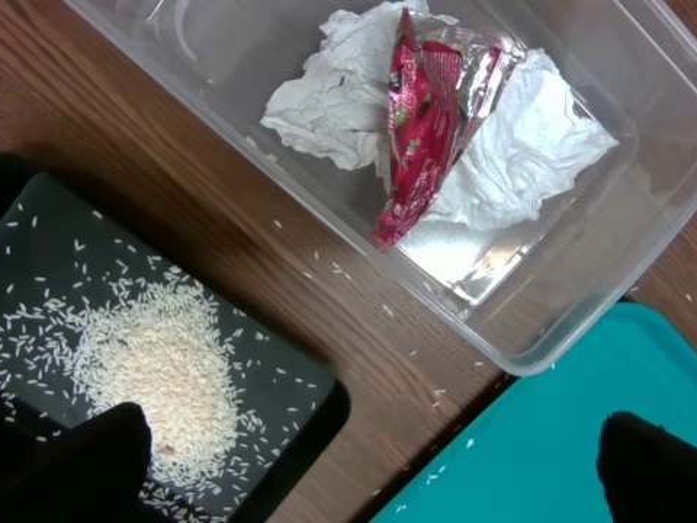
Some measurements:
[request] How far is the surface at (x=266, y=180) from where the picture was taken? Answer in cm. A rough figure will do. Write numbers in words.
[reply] Thirty-three centimetres
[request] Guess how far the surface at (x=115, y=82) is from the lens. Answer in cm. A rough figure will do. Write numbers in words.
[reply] Thirty-one centimetres
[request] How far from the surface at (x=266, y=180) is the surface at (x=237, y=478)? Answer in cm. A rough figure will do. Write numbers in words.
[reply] Twenty-two centimetres
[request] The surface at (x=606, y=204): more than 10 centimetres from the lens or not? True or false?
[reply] True
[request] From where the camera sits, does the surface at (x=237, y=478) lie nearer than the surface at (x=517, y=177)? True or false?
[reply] False
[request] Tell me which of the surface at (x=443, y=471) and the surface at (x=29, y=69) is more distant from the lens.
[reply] The surface at (x=443, y=471)
